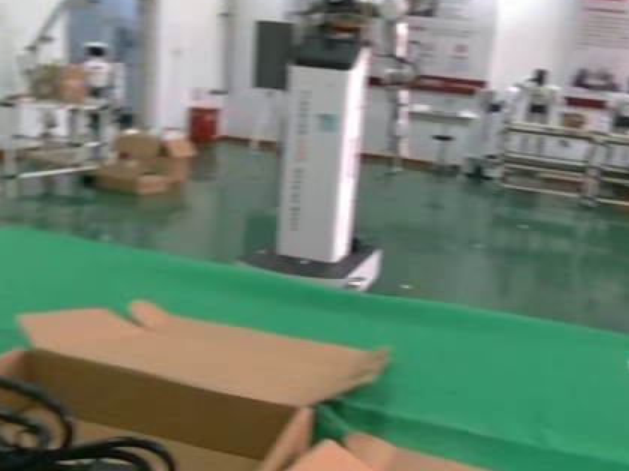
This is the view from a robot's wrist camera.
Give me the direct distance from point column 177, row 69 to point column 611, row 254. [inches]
Approx. 196.6 inches.
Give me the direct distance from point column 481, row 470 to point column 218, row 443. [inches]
Approx. 8.2 inches.
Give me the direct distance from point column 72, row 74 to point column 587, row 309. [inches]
Approx. 168.4 inches.
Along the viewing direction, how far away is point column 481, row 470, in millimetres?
Approx. 442 millimetres.
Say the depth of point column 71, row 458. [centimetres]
Approx. 37.7 centimetres.
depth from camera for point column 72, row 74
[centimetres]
Approx. 498.3 centimetres.
